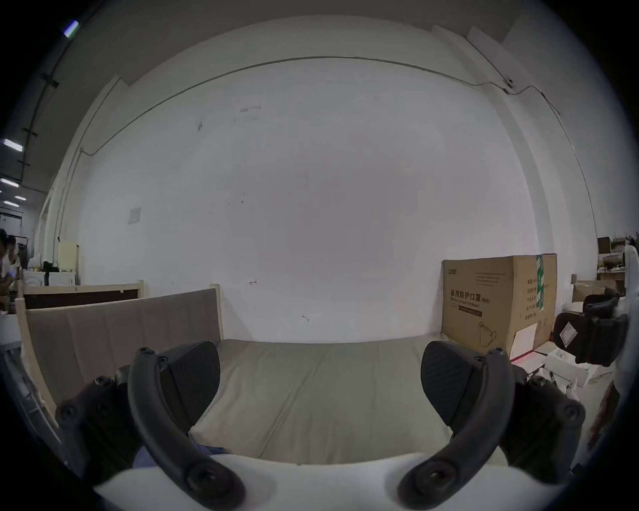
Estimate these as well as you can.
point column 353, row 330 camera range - 1105 millimetres
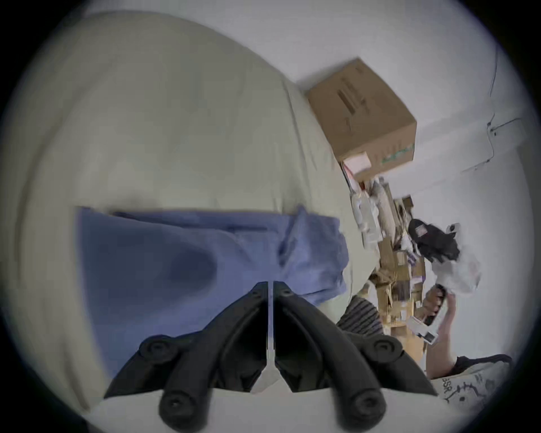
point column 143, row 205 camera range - 122 millimetres
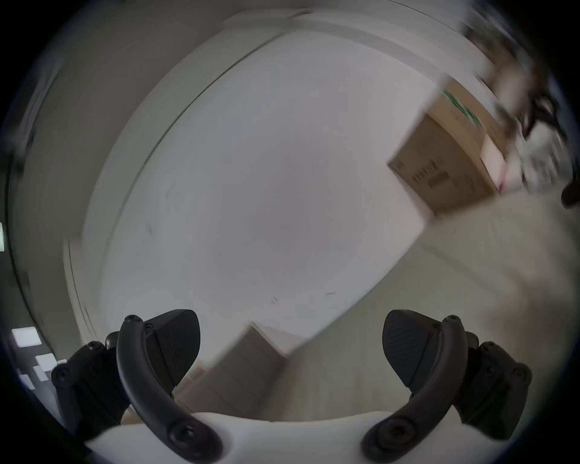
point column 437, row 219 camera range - 908 millimetres
